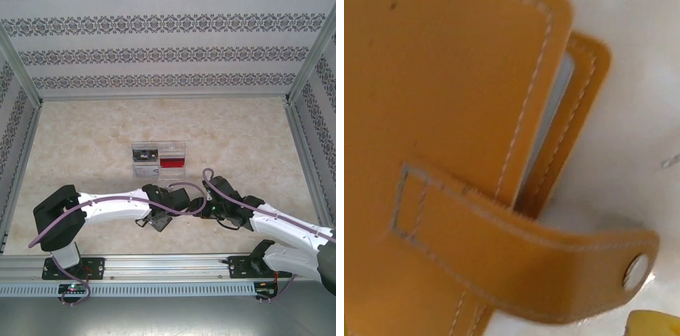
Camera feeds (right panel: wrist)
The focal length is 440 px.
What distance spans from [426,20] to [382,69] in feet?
0.051

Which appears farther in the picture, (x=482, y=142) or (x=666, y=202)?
(x=666, y=202)

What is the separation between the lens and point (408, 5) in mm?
90

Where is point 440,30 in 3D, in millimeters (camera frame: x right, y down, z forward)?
(-15, -28, 89)

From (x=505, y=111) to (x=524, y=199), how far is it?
32 mm

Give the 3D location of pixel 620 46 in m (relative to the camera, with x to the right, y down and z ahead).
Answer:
(0.026, -0.029, 0.106)

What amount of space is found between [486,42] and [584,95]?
0.029m

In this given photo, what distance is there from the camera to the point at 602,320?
0.126 m

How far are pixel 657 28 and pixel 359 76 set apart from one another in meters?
0.071

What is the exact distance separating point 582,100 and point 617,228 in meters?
0.037

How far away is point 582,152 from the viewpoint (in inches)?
4.53

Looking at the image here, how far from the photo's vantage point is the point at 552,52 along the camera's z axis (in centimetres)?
8.2

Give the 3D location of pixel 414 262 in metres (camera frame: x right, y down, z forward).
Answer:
(-0.023, 0.023, 0.102)

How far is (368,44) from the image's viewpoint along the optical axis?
3.76 inches

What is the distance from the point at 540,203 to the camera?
0.371 ft

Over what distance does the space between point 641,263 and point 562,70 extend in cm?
5.1

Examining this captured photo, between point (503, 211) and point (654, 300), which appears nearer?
point (503, 211)

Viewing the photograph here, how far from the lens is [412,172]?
0.318 feet

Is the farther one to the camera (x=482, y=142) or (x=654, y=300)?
(x=654, y=300)

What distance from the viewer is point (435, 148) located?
94mm

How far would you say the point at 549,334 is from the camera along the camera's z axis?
13.1 centimetres
